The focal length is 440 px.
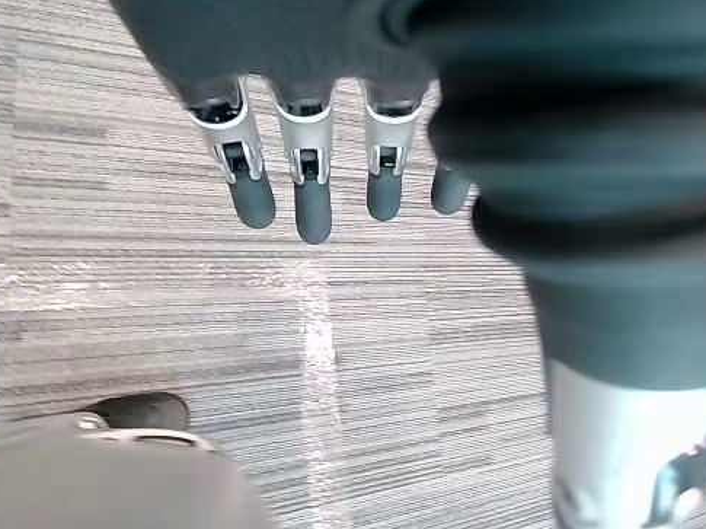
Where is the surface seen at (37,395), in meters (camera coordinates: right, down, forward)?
(-0.341, 0.141, 0.458)

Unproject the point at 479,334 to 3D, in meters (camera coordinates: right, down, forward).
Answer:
(0.207, 0.115, 0.718)

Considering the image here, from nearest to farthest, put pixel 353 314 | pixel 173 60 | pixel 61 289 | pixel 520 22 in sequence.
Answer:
pixel 520 22
pixel 173 60
pixel 61 289
pixel 353 314

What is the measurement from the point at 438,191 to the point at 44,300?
489mm

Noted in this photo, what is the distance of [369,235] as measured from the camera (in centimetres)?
65.7

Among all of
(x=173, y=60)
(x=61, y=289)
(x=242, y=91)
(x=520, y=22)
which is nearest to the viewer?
(x=520, y=22)

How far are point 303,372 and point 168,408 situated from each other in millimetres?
172

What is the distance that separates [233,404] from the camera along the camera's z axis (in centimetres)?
53.5

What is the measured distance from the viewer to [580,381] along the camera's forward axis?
0.220 feet

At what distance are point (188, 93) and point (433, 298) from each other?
2.035 feet

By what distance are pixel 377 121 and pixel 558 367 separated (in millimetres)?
96

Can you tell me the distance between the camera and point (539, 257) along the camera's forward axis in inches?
2.42

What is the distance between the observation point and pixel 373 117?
5.48 inches

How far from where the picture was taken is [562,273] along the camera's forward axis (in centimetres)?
6.0

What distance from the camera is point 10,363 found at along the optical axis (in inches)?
17.89

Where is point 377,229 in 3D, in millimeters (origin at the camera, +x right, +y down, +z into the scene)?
(37, -52, 665)

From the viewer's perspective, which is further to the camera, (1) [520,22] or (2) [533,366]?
(2) [533,366]

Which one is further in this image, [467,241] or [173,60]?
[467,241]

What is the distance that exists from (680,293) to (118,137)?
0.598 meters

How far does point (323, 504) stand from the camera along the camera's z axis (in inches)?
22.16

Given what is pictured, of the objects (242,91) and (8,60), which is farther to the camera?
(8,60)

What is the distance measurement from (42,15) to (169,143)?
0.646 ft

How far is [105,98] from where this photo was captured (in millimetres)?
535
